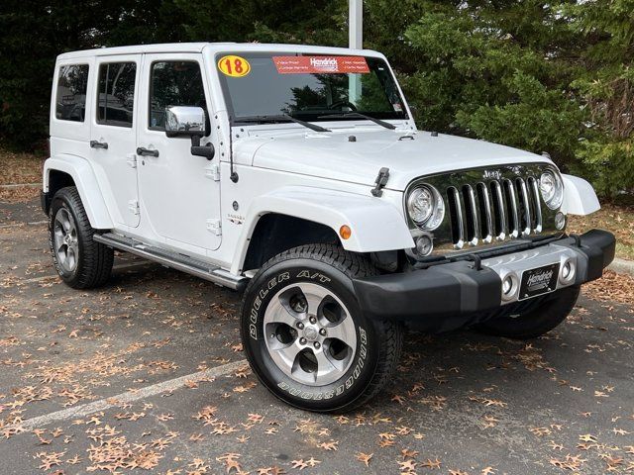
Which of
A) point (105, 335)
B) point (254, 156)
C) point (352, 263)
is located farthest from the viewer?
point (105, 335)

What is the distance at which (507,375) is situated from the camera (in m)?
4.48

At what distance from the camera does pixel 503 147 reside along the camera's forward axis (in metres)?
4.52

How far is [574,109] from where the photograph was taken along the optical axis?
30.1 feet

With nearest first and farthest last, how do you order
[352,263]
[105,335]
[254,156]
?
1. [352,263]
2. [254,156]
3. [105,335]

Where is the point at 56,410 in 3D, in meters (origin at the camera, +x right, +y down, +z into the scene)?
(-1.44, 0.96, 3.95)

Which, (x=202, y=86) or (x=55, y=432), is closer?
(x=55, y=432)

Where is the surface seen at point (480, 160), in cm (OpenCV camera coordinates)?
(92, -43, 402)

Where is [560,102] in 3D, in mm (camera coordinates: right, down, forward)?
(3145, -1748, 9203)

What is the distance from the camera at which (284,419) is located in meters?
3.85

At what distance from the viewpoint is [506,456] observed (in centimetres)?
345

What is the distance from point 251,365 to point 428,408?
3.39 feet

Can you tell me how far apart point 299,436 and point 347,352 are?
1.73 feet

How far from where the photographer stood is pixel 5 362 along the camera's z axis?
4.66 m

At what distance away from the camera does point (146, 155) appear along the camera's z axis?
5191 mm

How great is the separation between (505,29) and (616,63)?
2.00 metres

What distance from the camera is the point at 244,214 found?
4418mm

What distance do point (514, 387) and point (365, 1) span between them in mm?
8116

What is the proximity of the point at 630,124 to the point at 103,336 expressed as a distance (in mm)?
7219

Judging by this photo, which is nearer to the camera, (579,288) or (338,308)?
(338,308)

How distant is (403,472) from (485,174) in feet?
5.59

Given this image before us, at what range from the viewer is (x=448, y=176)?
384 centimetres
